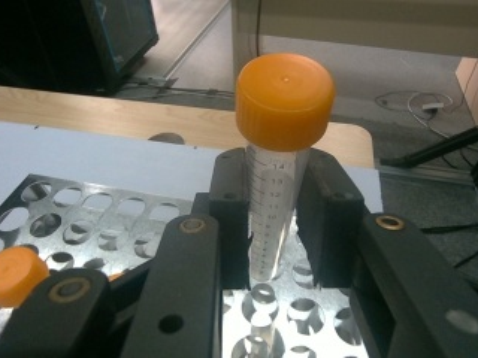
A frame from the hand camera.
1. More than 3 centimetres wide: is that true of the orange cap near x=286, y=90? Write 1 for yes and 0 for no.
0
2. distance from camera to the orange cap near x=286, y=90? A rough figure will do. Write numbers in words.
six centimetres
